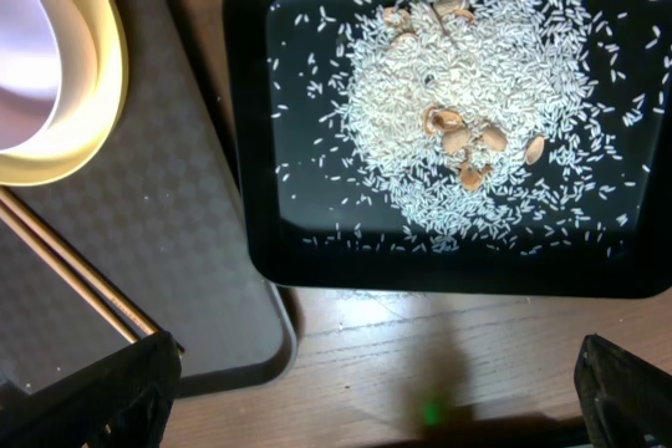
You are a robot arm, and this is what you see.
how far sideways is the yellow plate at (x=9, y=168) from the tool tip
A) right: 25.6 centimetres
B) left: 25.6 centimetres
B
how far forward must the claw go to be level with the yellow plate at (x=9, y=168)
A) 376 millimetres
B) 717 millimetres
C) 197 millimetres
C
